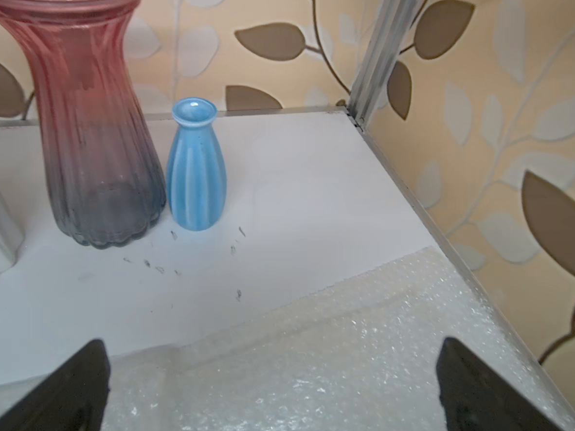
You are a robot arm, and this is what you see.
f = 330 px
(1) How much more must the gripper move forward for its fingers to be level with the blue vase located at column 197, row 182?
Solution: around 20.3 centimetres
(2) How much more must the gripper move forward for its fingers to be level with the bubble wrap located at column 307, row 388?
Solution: around 10.1 centimetres
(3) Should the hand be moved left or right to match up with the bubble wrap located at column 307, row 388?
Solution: right
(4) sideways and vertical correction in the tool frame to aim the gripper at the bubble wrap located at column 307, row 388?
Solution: 3.2 centimetres right and 17.3 centimetres down
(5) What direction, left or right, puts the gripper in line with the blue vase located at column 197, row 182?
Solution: left
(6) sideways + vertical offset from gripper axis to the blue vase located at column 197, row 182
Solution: 6.5 centimetres left and 5.2 centimetres down
